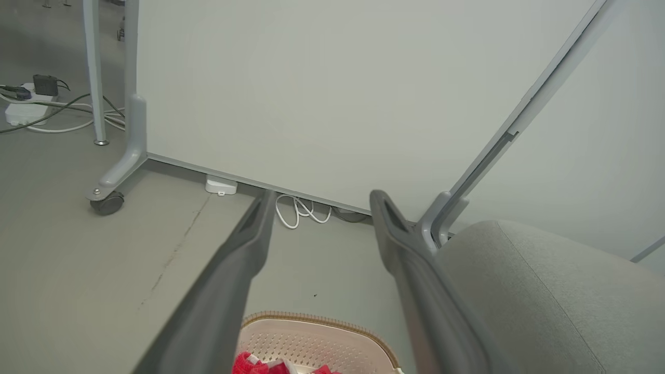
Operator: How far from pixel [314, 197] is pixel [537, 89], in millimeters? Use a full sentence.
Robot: Pixel [314, 197] lies at a distance from pixel [537, 89] of about 710 mm.
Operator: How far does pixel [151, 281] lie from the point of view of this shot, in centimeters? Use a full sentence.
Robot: From where the picture was taken, pixel [151, 281] is about 52.1 cm away.
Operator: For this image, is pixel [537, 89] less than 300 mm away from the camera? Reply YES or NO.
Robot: NO.
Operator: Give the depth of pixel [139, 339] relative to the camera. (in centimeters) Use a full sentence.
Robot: Pixel [139, 339] lies at roughly 43.5 cm from the camera.
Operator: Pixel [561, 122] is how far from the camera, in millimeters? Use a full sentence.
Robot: From where the picture was taken, pixel [561, 122] is about 721 mm away.
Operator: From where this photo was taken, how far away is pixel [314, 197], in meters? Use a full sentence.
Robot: The z-distance from the camera to pixel [314, 197] is 0.834 m.
